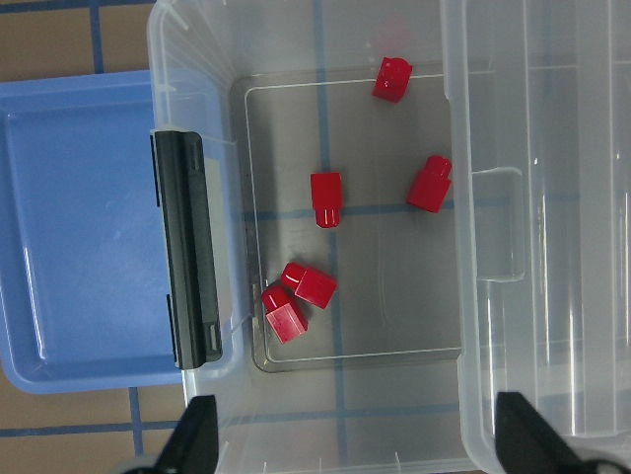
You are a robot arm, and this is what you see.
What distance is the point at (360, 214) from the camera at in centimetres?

51

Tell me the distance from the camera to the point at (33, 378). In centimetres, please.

50

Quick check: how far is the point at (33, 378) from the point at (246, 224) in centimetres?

29

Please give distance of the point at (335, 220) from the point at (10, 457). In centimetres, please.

47

